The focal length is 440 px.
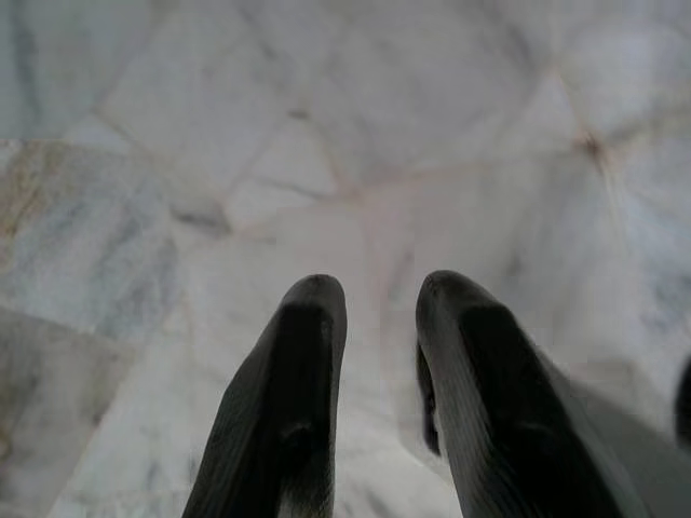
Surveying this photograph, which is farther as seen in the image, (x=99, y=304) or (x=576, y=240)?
(x=99, y=304)

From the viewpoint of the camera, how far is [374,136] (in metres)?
0.756

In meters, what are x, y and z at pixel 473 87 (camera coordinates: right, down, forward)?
(0.216, -0.292, 0.749)

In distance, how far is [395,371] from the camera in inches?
26.32

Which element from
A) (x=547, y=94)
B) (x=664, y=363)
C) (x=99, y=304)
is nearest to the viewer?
(x=664, y=363)

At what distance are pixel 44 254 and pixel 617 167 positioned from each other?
1008mm

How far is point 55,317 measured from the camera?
2.656 ft

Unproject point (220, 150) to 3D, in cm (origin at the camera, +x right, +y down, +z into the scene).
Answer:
(-23.3, -19.8, 80.7)

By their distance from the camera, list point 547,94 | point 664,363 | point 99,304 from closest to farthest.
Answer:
point 664,363 < point 547,94 < point 99,304

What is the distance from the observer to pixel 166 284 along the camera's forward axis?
757 millimetres

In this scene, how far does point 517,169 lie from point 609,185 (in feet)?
0.443

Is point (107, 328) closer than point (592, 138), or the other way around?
point (592, 138)

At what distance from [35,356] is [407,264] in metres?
0.712

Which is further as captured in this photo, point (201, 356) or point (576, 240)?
point (201, 356)

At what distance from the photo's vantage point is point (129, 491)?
737mm

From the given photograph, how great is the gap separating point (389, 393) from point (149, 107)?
688mm

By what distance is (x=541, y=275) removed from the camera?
656 millimetres

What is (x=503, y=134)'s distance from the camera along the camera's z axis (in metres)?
0.704

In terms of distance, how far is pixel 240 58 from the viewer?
83.5cm

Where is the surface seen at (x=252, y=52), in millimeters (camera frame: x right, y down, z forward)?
(-182, -392, 834)

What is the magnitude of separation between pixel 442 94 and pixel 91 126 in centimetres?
67.1

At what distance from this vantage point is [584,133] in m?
0.678

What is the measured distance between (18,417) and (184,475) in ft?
1.208
